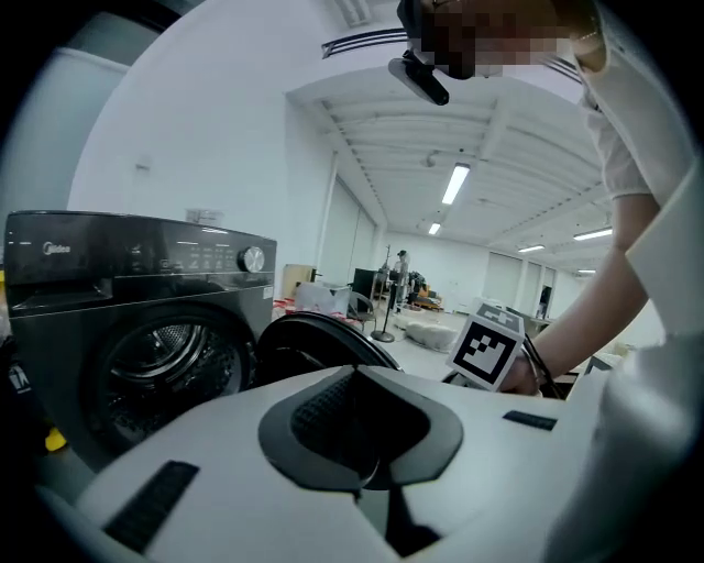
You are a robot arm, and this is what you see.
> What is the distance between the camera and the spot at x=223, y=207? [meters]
0.97 m
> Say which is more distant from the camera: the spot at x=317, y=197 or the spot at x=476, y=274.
the spot at x=476, y=274
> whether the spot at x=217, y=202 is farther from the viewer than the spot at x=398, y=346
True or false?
false
